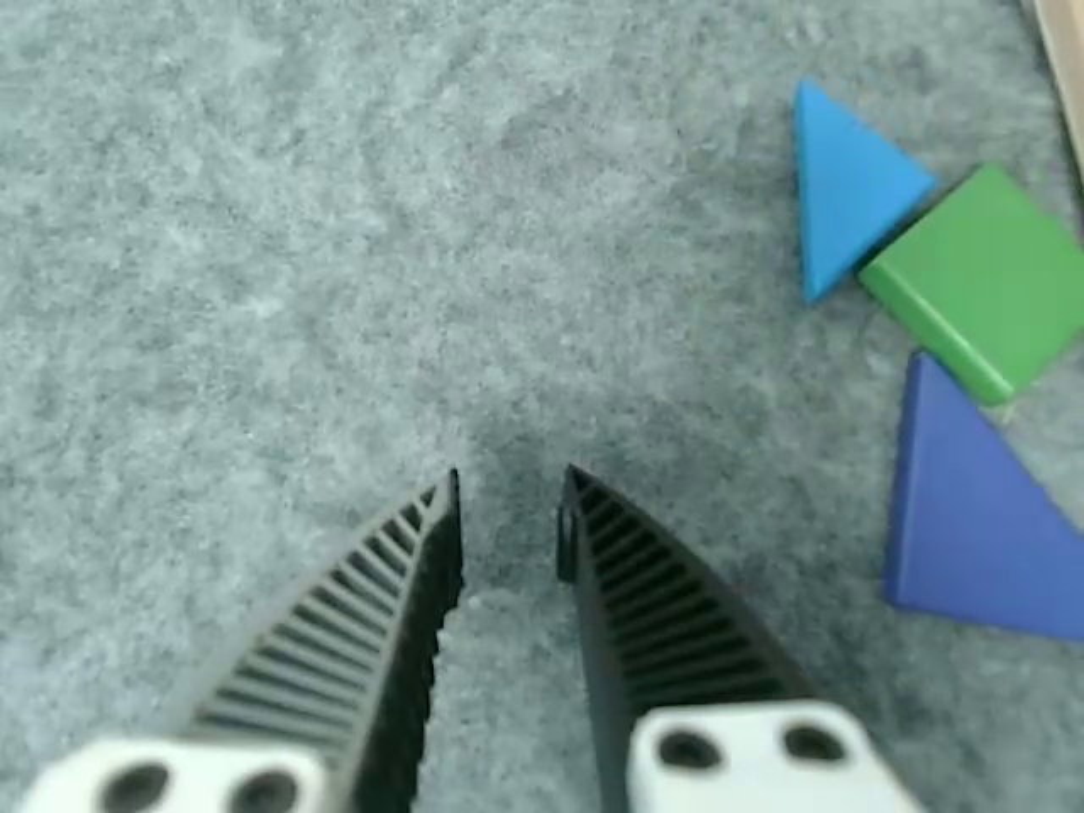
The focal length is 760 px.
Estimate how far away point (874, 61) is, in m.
0.17
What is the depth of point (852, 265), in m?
0.16
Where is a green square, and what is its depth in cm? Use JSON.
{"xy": [984, 278], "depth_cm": 14.3}
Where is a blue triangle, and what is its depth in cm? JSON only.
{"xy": [859, 185], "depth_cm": 15.2}
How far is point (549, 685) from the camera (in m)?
0.14
